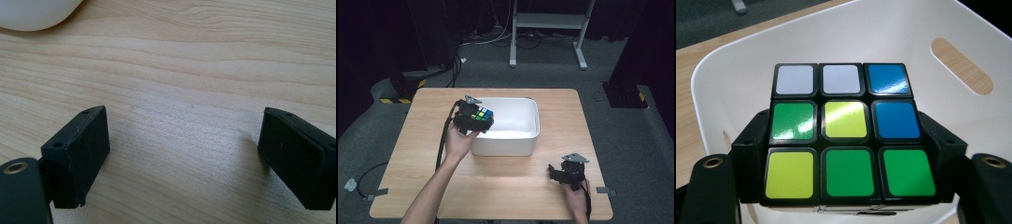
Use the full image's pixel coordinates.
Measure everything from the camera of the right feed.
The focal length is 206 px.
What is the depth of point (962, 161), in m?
0.069
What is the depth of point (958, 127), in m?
0.253
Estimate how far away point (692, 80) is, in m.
0.149
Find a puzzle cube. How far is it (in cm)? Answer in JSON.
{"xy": [846, 133], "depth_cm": 7.8}
